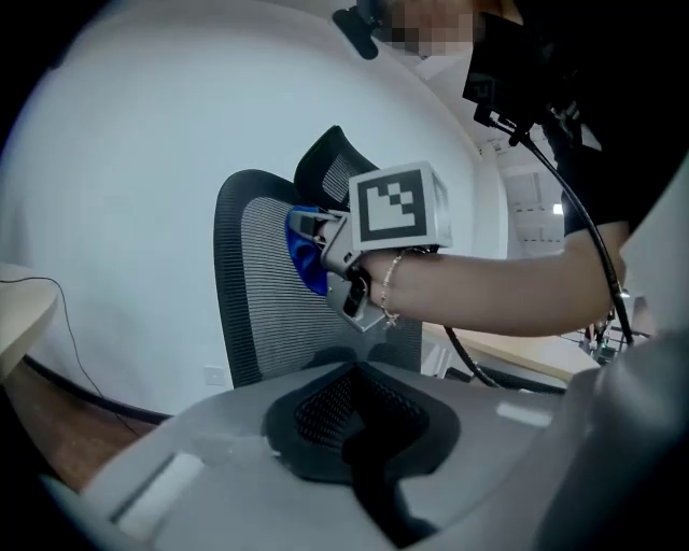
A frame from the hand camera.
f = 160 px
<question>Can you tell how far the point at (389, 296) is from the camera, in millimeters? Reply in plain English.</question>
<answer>Judging by eye, the point at (389, 296) is 147 mm from the camera.</answer>
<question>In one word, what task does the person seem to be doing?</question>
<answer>Wiping</answer>
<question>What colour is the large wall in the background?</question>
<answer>White</answer>
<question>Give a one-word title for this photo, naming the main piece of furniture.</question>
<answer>Chair</answer>
